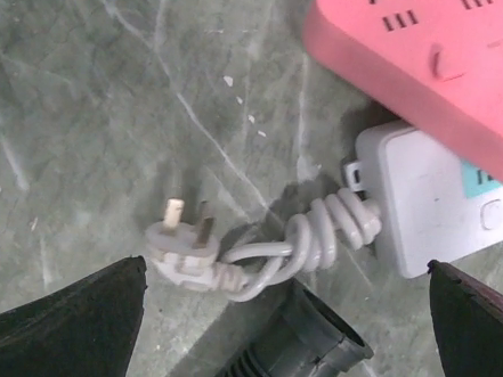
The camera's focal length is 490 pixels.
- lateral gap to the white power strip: Right: 3.3 inches
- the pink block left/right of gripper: Right
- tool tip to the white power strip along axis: 3.2 inches
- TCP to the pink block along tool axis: 4.7 inches
